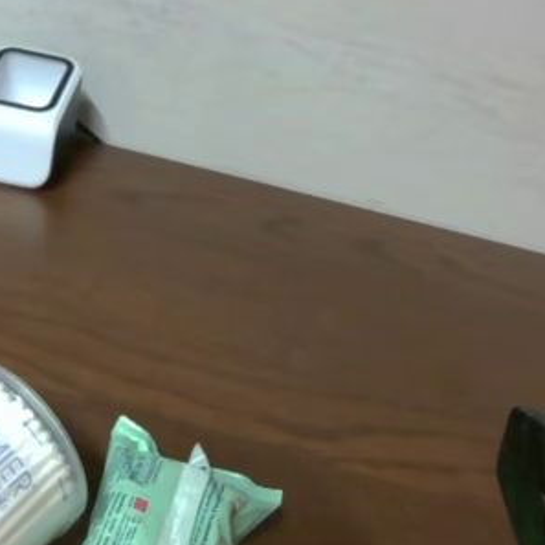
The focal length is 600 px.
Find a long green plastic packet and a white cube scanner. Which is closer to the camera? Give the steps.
Long green plastic packet: pixel (177, 512), depth ≈ 23.7 cm
White cube scanner: pixel (13, 122), depth ≈ 48.2 cm
Compare the depths: 23.7 < 48.2
Closer: long green plastic packet
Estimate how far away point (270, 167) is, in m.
0.603
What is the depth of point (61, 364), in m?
0.342
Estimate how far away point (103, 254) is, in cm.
44.8
